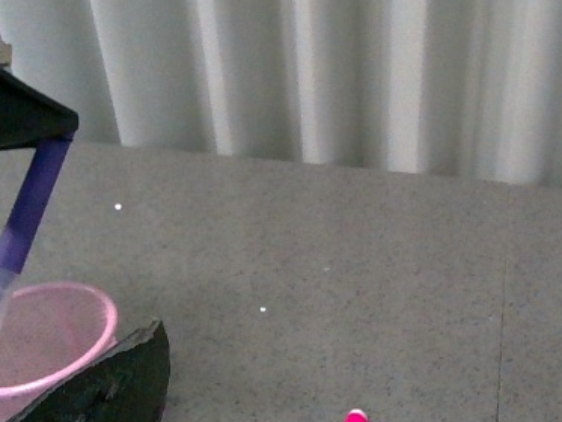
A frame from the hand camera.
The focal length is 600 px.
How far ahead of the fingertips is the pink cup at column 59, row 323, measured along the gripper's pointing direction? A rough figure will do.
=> Roughly 0.21 m
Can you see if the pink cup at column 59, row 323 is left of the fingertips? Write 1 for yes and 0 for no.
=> 1
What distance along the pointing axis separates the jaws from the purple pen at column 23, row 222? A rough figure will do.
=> Roughly 0.20 m
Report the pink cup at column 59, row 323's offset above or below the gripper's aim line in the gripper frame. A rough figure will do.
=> Down: 0.17 m
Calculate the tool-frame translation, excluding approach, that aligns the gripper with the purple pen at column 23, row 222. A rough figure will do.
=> Left: 0.19 m / down: 0.09 m
